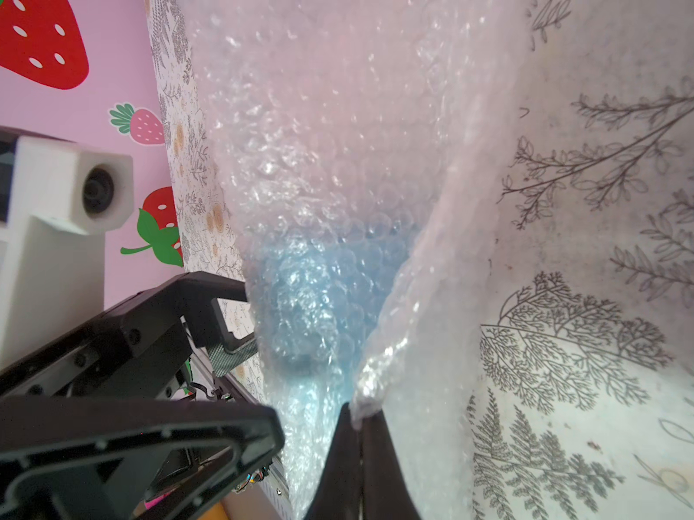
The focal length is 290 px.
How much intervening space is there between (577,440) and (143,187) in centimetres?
74.8

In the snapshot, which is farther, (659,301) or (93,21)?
(93,21)

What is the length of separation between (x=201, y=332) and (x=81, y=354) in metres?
0.056

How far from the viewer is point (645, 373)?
0.325 ft

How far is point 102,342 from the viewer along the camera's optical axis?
0.131 m

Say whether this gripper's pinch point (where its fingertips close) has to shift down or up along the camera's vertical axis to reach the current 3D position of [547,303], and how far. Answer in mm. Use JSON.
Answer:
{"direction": "up", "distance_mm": 32}

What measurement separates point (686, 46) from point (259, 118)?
12.7cm

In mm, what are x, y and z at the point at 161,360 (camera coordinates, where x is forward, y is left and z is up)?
(155, 95, -48)

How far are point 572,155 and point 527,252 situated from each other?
0.038 meters

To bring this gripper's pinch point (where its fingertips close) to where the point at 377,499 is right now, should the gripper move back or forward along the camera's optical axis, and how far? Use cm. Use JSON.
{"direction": "back", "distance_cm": 3.6}

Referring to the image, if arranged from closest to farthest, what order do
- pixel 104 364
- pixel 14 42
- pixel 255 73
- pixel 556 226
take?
1. pixel 255 73
2. pixel 556 226
3. pixel 104 364
4. pixel 14 42

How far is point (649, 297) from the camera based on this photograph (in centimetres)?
9.5

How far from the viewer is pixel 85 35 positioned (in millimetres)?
539

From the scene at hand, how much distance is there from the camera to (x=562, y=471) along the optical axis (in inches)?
4.93

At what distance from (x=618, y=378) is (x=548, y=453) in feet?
0.155

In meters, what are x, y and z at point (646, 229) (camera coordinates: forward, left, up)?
(0.093, -0.101, 0.010)

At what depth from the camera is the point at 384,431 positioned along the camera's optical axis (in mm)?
80

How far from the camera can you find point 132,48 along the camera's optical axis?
1.905 feet

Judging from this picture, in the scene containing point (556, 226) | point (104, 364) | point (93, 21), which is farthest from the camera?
point (93, 21)

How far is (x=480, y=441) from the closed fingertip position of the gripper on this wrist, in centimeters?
9.7

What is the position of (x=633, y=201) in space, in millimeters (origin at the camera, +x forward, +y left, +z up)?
(94, -97, 19)

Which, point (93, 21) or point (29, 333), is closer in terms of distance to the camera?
point (29, 333)

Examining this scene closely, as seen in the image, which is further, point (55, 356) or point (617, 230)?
point (55, 356)

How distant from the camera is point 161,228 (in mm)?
649

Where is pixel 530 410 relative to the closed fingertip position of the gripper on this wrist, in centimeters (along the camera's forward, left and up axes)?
(3.6, -8.0, -1.6)

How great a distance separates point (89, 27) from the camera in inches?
21.28

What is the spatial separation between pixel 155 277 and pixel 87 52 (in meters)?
0.404
